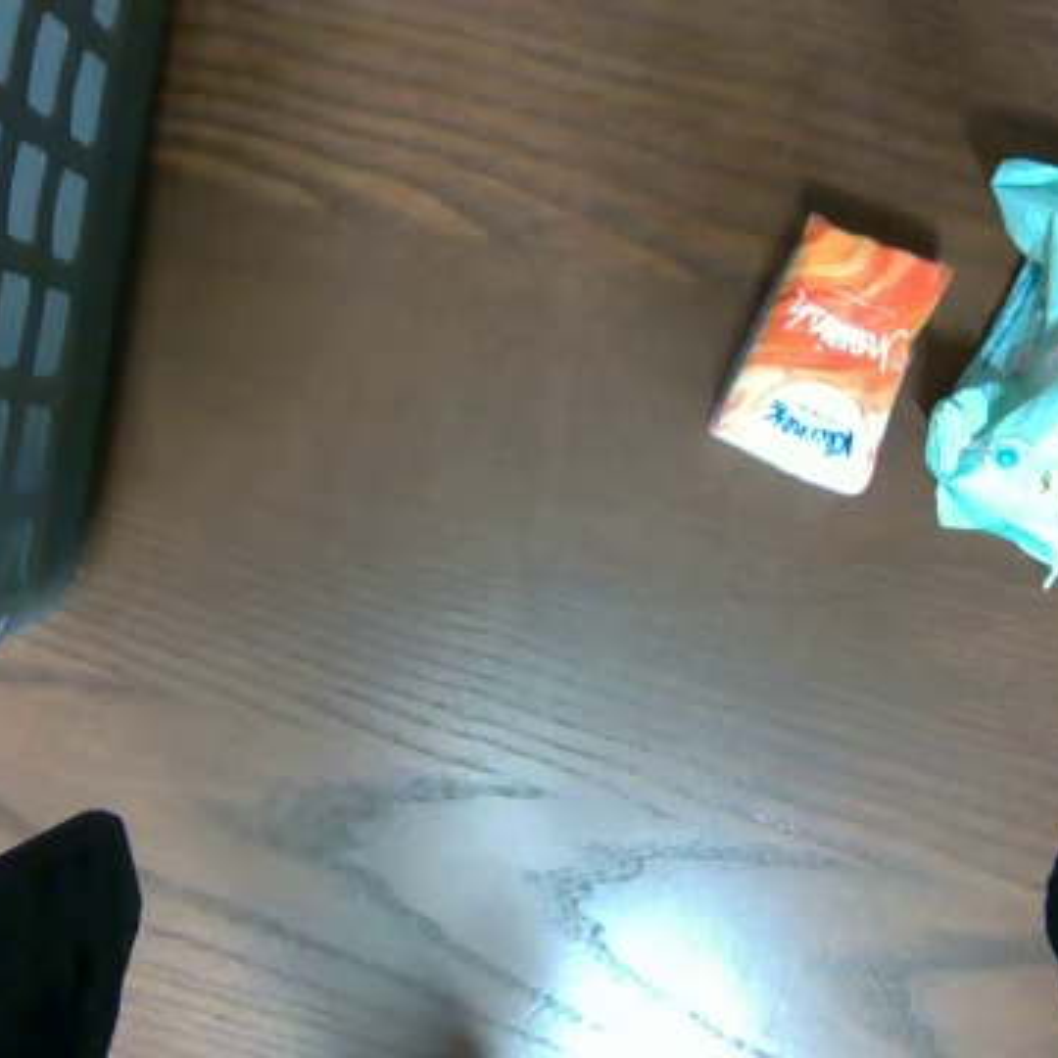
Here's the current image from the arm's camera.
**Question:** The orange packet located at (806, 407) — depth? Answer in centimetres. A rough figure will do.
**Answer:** About 29 centimetres.

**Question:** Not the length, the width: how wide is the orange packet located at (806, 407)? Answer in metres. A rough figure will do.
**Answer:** Close to 0.05 metres.

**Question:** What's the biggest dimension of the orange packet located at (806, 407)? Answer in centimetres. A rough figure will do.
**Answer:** 7 centimetres or so.

